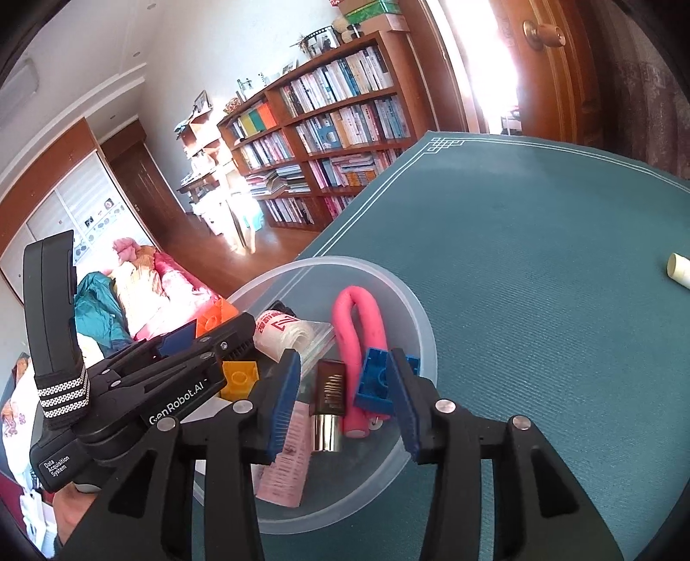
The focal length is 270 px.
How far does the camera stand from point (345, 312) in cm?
20.2

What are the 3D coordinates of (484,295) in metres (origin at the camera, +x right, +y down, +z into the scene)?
(0.110, 0.006, 0.182)

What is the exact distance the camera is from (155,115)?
266.0 centimetres

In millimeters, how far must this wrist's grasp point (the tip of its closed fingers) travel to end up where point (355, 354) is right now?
50

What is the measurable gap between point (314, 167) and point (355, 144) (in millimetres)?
367

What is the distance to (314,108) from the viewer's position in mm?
1177

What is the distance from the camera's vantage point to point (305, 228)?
79.32 inches

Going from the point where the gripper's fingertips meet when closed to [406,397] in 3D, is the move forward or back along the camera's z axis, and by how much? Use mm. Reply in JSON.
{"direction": "back", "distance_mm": 46}

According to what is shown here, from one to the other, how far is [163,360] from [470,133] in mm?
569

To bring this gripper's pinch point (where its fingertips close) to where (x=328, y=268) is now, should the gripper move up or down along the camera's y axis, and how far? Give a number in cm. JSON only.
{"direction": "up", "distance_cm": 5.3}

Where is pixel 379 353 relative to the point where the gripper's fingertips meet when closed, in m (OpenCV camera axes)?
(0.020, -0.001, 0.011)

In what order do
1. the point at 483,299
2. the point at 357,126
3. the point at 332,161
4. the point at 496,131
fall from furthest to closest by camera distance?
the point at 496,131 → the point at 332,161 → the point at 357,126 → the point at 483,299

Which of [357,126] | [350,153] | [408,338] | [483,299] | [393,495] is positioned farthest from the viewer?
[350,153]

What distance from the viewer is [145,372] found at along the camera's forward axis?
0.335ft

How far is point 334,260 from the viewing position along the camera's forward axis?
228mm

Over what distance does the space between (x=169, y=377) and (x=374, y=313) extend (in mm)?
141

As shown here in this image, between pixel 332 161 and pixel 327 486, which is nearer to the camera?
pixel 327 486

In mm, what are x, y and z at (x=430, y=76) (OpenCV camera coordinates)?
(390, -923, 833)

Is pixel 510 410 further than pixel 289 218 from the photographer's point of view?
No

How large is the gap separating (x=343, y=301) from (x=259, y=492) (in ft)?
0.494

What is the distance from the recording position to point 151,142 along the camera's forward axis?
3465mm

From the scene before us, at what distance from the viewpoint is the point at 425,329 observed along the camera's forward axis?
0.489 ft

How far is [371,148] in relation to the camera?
1.132m

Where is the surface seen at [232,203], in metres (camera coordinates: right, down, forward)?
(-0.922, -0.718, 2.041)

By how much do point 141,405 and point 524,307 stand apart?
23.1 cm

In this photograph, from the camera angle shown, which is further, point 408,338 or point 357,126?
point 357,126

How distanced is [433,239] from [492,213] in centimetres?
7.5
